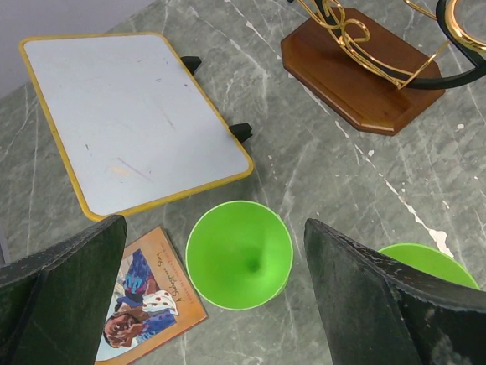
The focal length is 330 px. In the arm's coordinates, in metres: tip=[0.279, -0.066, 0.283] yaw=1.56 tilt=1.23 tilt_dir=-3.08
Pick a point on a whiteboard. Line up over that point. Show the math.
Whiteboard: pixel (144, 142)
Spot straight below the gripper: (262, 271)
Error right in the picture ≈ -0.131 m
Error up in the picture ≈ 0.148 m
Picture right, in the arm's axes = (cos(yaw), sin(yaw)) = (cos(1.56), sin(1.56)) = (0.011, 1.000)
Picture up, in the arm's axes = (-sin(yaw), cos(yaw)) = (-1.000, 0.011)
Move = error right × picture right + error up × picture up = -0.131 × (0.011, 1.000) + 0.148 × (-1.000, 0.011) = (-0.149, -0.129) m
New position = tip + move = (0.279, -0.066) + (-0.149, -0.129) = (0.130, -0.195) m
Length of the move = √((-0.149)² + (-0.129)²) = 0.197 m
Lined up before the move (within 0.02 m)? 0.197 ≥ 0.02, so no
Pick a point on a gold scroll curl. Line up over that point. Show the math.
Gold scroll curl: pixel (348, 44)
Spot straight below the gripper: (262, 271)
Error right in the picture ≈ 0.117 m
Error up in the picture ≈ 0.266 m
Picture right, in the arm's axes = (cos(yaw), sin(yaw)) = (cos(1.56), sin(1.56)) = (0.011, 1.000)
Picture up, in the arm's axes = (-sin(yaw), cos(yaw)) = (-1.000, 0.011)
Move = error right × picture right + error up × picture up = 0.117 × (0.011, 1.000) + 0.266 × (-1.000, 0.011) = (-0.265, 0.120) m
New position = tip + move = (0.279, -0.066) + (-0.265, 0.120) = (0.014, 0.054) m
Length of the move = √((-0.265)² + 0.120²) = 0.291 m
Lined up before the move (within 0.02 m)? 0.291 ≥ 0.02, so no
